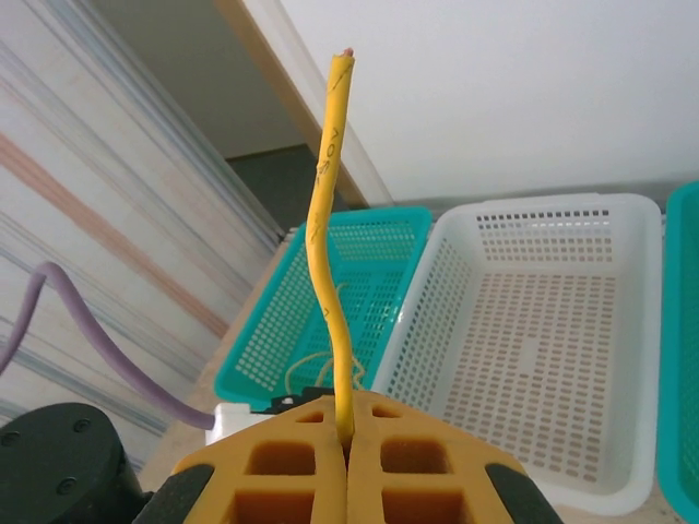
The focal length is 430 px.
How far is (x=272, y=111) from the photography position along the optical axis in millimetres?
2851

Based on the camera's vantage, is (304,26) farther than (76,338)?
No

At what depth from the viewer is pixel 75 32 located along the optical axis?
27.11 inches

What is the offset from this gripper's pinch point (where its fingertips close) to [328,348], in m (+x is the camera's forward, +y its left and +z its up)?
(0.607, 0.031, -0.112)

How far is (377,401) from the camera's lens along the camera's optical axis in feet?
0.28

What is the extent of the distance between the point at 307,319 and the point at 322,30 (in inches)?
18.26

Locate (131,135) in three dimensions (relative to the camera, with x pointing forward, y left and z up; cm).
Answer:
(76.8, 38.7, 22.2)

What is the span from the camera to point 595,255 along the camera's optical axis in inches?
21.72

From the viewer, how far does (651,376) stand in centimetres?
36.5

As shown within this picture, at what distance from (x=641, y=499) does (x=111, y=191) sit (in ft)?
2.69

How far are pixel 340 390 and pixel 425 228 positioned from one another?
22.11 inches

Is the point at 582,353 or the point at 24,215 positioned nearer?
the point at 582,353

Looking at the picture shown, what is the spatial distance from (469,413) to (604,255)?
0.26 m

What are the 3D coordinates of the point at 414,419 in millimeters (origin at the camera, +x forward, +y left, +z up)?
(79, -12, -30)

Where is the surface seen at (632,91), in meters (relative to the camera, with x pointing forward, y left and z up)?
(0.521, -0.349, 0.206)

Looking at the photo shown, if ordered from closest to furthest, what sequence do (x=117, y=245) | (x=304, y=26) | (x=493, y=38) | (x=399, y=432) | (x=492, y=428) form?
(x=399, y=432) → (x=492, y=428) → (x=493, y=38) → (x=304, y=26) → (x=117, y=245)

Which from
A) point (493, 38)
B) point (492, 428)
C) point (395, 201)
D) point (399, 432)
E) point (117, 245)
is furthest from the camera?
point (395, 201)

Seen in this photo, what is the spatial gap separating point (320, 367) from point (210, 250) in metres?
0.38

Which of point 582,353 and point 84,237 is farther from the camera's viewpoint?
point 84,237

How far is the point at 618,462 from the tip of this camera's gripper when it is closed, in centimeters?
41.7

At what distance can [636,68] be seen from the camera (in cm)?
49.9

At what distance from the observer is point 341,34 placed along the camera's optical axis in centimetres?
62.9

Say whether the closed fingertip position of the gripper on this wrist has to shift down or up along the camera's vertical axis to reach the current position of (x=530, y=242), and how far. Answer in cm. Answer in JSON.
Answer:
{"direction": "up", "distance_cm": 5.7}

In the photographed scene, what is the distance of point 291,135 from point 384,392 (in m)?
2.75

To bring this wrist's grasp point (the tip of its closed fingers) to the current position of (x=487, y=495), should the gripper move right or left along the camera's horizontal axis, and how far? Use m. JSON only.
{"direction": "right", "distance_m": 0.018}

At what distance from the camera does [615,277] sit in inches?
21.25

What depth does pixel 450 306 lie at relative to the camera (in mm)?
596
